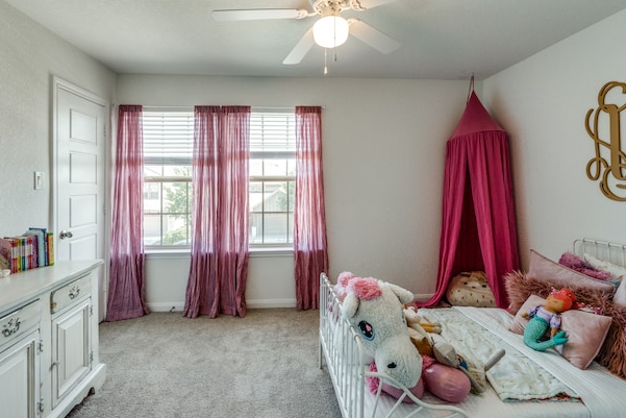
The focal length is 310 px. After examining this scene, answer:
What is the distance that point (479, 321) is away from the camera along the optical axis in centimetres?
211

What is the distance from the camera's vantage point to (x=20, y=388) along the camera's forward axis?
1.41 m

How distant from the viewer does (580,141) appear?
2390mm

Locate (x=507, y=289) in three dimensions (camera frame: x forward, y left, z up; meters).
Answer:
(2.23, -1.40, -0.58)

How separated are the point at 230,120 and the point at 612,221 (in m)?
3.33

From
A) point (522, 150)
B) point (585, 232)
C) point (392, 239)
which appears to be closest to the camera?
point (585, 232)

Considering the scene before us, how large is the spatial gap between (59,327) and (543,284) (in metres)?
2.94

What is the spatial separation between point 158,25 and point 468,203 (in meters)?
3.23

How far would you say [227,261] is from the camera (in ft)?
10.7

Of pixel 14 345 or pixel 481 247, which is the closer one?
pixel 14 345

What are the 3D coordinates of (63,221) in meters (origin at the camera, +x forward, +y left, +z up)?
(2.51, 2.04, -0.10)

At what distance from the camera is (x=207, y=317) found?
3.17m

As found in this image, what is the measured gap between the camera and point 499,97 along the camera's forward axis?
3.24 m

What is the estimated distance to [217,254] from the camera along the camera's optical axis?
3.23 meters

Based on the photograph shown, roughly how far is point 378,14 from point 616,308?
2245 mm

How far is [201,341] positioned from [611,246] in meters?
3.24

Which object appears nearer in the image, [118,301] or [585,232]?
[585,232]

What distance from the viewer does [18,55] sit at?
206 centimetres

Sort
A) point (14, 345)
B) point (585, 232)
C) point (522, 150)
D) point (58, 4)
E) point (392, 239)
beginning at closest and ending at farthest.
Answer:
point (14, 345)
point (58, 4)
point (585, 232)
point (522, 150)
point (392, 239)

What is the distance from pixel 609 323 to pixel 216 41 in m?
3.18

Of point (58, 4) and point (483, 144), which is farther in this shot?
point (483, 144)

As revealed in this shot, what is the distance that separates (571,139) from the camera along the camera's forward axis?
2.46 meters

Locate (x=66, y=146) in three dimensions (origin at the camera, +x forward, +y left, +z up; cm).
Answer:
(252, 203, 51)
